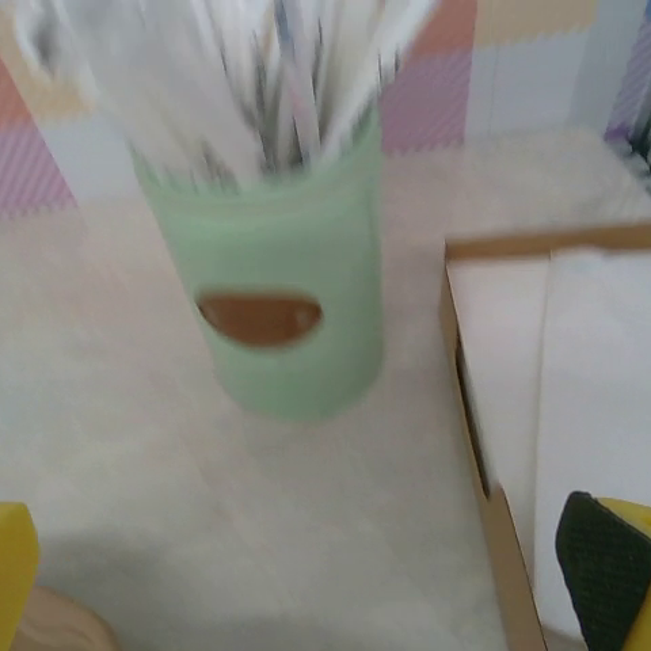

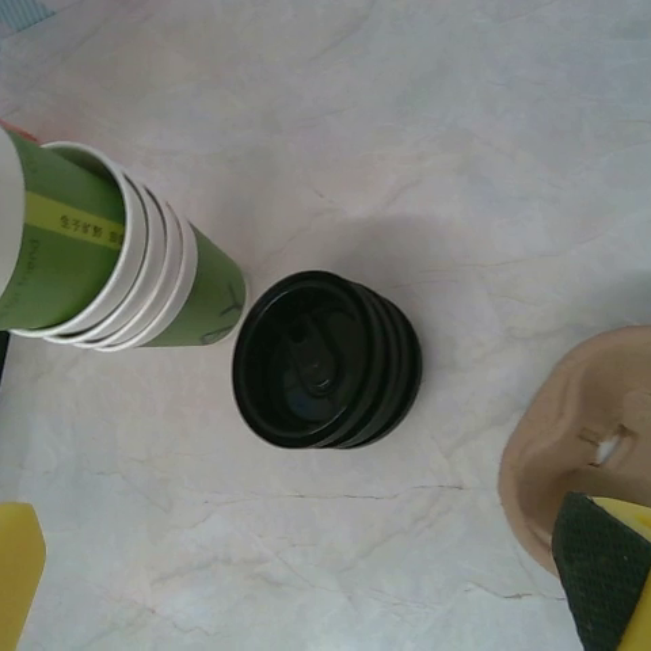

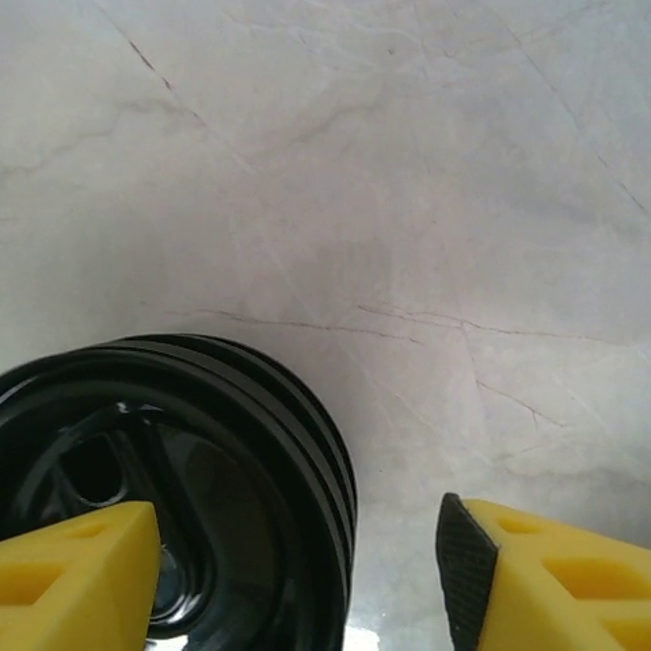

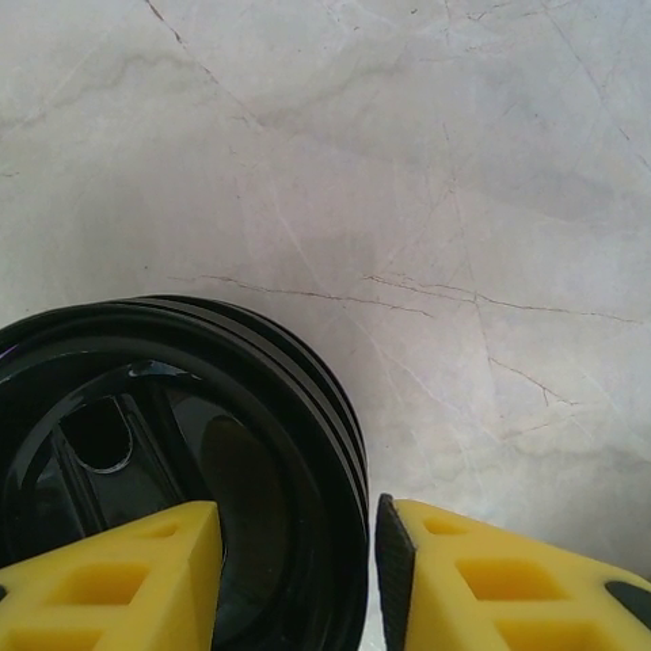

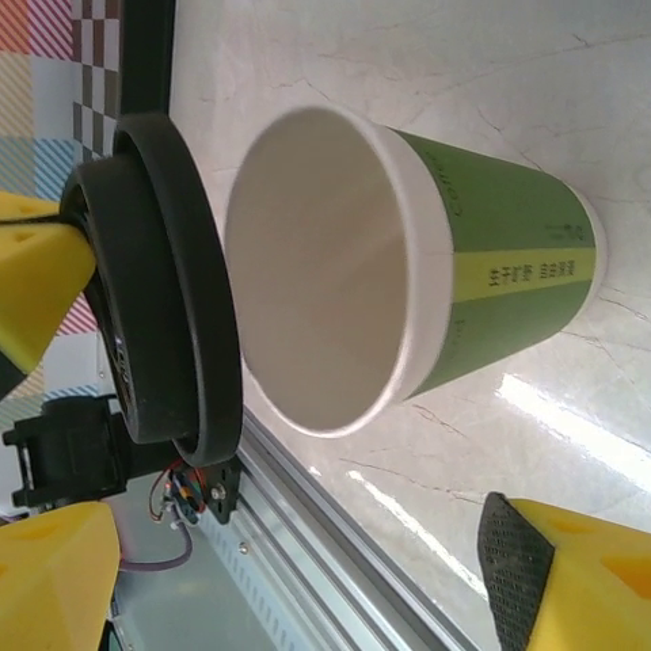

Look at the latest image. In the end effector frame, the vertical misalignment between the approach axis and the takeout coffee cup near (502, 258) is 30 millimetres up.
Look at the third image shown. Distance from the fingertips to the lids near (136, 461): 40 millimetres.
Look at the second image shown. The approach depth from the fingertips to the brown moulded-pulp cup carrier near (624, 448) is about 118 millimetres.
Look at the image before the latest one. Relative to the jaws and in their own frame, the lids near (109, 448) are 40 millimetres to the left, 0 millimetres up and 21 millimetres forward.
